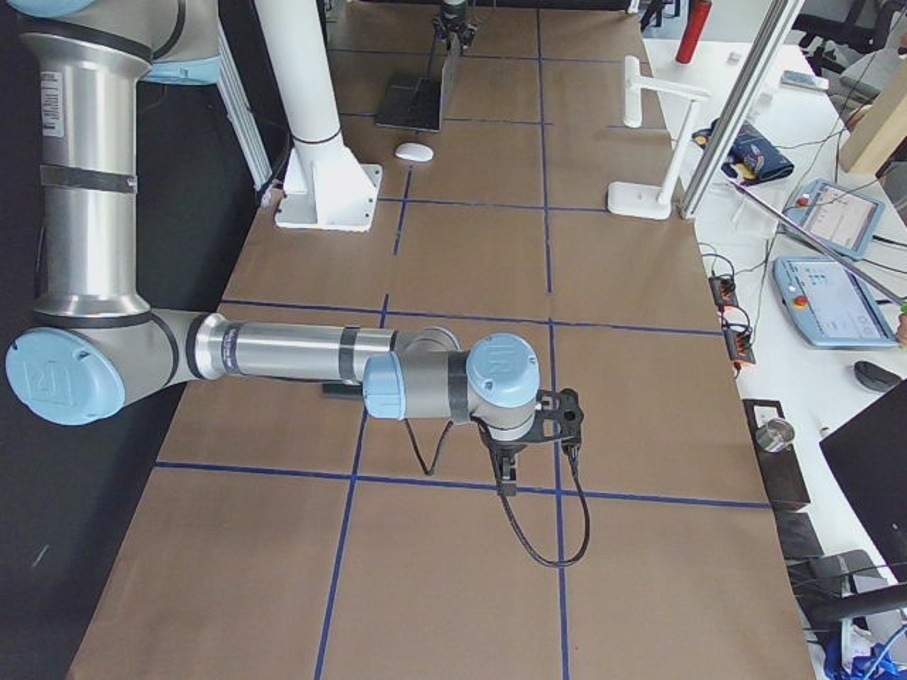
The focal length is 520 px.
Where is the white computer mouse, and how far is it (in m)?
(413, 152), 1.578 m
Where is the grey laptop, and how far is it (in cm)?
(414, 104), 174.7 cm
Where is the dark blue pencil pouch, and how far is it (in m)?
(753, 156), 1.720 m
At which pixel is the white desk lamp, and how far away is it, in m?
(628, 199), 1.456 m
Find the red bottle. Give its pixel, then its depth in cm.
(695, 21), 200.2 cm
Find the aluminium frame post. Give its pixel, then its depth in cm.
(775, 24), 102.1 cm
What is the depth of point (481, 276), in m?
1.320
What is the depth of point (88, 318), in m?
0.568
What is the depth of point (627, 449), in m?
1.058
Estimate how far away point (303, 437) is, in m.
1.073
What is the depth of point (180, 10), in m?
0.606
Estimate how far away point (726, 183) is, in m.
1.661
